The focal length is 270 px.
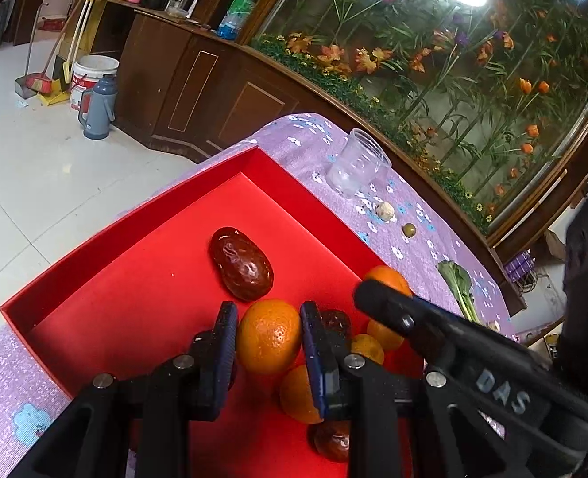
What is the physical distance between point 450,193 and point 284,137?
4.231 feet

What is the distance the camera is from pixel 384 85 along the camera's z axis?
3.728 ft

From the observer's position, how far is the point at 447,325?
0.292 feet

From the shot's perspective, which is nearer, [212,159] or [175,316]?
[175,316]

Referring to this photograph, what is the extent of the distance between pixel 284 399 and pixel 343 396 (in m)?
0.07

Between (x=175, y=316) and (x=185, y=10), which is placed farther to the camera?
(x=185, y=10)

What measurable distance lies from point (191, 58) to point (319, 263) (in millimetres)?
1303

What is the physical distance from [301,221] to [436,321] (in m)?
0.18

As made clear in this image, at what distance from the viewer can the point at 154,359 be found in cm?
11.3

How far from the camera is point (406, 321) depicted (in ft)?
0.37

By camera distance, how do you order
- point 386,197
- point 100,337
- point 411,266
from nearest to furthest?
point 100,337
point 411,266
point 386,197

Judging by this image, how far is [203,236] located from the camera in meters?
0.18

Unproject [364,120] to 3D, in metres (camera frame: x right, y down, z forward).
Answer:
(0.358, -0.580, 1.227)

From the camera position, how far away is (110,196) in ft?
3.31

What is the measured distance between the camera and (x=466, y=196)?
1336 millimetres

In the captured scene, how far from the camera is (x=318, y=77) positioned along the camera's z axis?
1154 millimetres

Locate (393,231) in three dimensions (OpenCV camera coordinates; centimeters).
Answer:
(16.7, -1.3, 43.2)

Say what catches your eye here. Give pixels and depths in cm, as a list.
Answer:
- orange (268, 336): 10.4 cm
- red tray (164, 223): 16.5 cm
